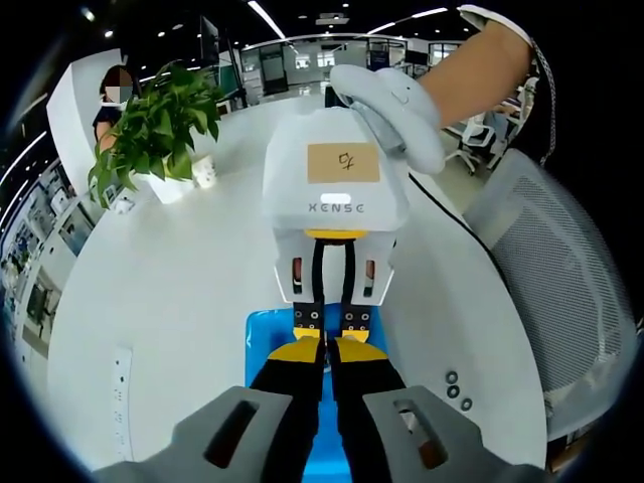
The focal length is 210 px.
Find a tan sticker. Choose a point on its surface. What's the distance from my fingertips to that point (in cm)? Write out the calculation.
Where the fingertips would meet: pixel (332, 341), depth ≈ 11.6 cm
Tan sticker: pixel (343, 161), depth ≈ 7.1 cm
Forward = object depth - fingertip depth = 7.1 - 11.6 = -4.5 cm
Right of the fingertips ≈ 0.3 cm
Down from the fingertips ≈ -8.7 cm
Total distance = √(forward² + right² + down²) = √((-4.5)² + 0.3² + (-8.7)²) = 9.8 cm
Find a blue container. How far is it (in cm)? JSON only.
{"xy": [269, 327], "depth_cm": 20.1}
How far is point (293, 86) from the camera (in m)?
4.612
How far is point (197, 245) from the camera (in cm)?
32.9
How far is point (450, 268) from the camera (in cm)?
25.8
